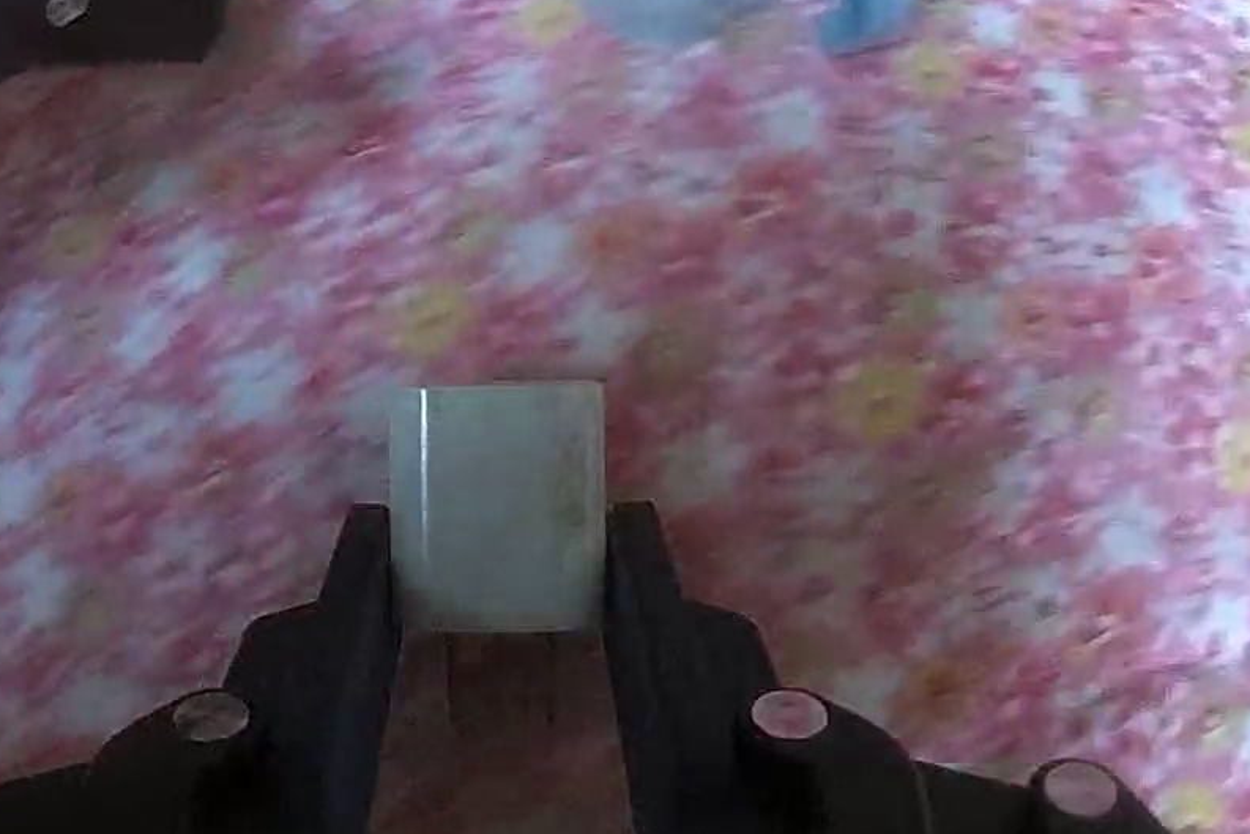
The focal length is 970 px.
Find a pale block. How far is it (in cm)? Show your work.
Position in the image: (495, 503)
Endpoints: (494, 383), (501, 633)
Size in pixels = sqrt((501 - 494)^2 + (633 - 383)^2) = 250 px
Physical size ≈ 2.8 cm
Depth = focal length * physical size / size in pixels = 970 * 2.8 / 250 = 10.9 cm
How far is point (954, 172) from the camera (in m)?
0.150
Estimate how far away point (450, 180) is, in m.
0.160
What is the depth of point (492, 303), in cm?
15.1
